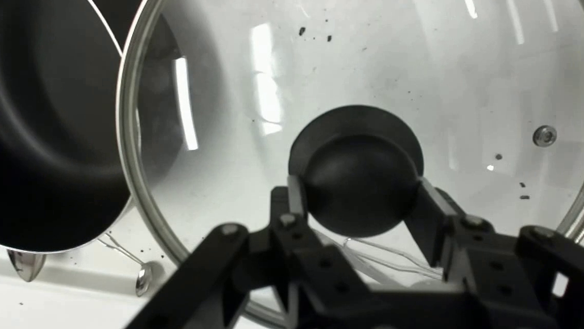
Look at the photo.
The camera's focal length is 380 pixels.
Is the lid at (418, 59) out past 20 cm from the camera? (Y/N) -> Y
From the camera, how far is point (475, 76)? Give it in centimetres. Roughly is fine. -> 30 cm.
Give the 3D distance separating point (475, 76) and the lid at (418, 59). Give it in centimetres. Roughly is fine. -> Roughly 5 cm.
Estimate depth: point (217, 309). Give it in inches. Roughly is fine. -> 4 in from the camera.
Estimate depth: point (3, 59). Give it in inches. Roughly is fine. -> Looks like 14 in.
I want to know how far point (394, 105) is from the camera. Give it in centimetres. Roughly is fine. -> 32 cm, roughly.
